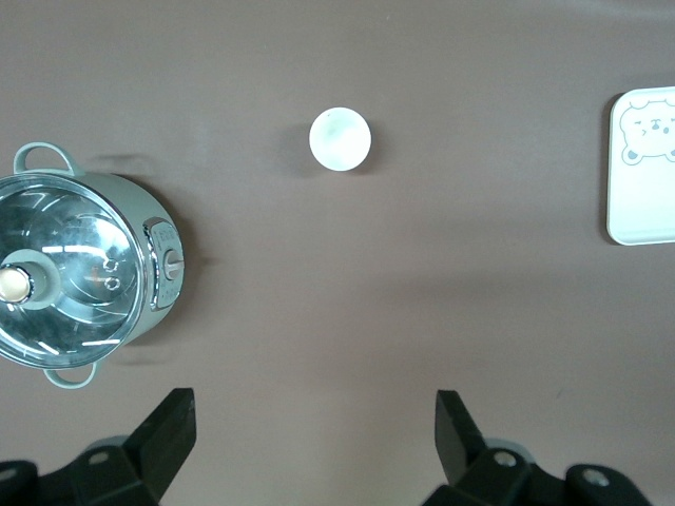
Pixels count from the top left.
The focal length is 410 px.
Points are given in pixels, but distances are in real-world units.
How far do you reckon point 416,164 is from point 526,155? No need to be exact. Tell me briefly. Best guess: 16 centimetres.
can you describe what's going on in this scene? a pale electric pot with a clear lid sits on the left of a plain grayish surface, with a small round white object near the top middle and a white tray-like item with a cartoon bear on the right. two black gripper fingers reach in from the bottom, and they aren't holding anything.
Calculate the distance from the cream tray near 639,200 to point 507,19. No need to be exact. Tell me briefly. Just about 33 centimetres.
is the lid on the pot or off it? it's on the pot
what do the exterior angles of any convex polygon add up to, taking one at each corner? they always add up to 360 degrees.
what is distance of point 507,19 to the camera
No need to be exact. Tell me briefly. 56 centimetres or so.
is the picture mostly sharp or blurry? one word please sharp
